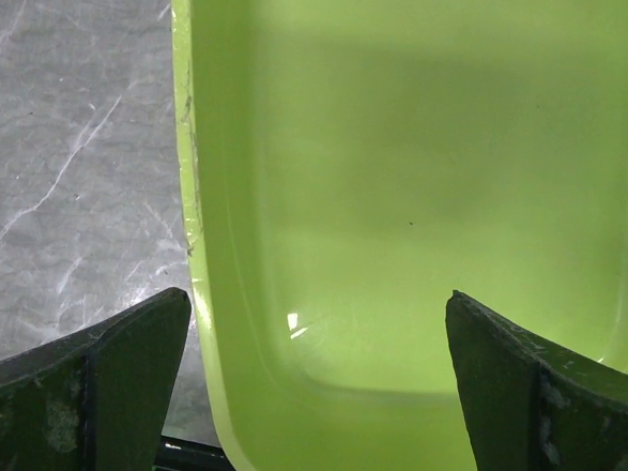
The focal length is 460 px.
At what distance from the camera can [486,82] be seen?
0.902 feet

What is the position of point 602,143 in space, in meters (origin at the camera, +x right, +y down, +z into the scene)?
(0.182, -0.058, 0.282)

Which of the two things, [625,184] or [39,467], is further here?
[625,184]

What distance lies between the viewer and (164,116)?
27.5 centimetres

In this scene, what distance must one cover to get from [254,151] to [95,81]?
99 mm

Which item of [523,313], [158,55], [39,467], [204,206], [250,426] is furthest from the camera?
[523,313]

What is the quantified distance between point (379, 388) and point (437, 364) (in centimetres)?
4.1

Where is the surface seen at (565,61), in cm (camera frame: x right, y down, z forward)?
(15.4, -10.6, 27.5)

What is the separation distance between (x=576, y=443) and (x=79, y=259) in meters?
0.285

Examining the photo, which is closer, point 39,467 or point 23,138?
point 39,467

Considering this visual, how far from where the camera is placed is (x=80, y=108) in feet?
0.899

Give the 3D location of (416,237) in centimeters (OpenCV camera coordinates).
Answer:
(6.5, 0.1, 28.7)

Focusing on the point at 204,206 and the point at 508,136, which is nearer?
the point at 204,206

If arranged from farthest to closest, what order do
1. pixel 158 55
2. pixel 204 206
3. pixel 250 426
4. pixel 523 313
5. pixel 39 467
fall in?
pixel 523 313
pixel 158 55
pixel 250 426
pixel 204 206
pixel 39 467

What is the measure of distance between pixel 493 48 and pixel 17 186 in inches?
11.61

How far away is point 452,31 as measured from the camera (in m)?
0.271

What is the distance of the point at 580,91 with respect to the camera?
0.277 m

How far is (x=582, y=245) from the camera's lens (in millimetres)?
289

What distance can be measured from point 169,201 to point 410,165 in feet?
0.483

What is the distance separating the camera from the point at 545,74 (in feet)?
0.903

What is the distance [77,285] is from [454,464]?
0.246 m

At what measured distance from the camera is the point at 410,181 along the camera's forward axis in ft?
0.926

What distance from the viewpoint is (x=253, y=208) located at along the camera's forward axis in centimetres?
28.1
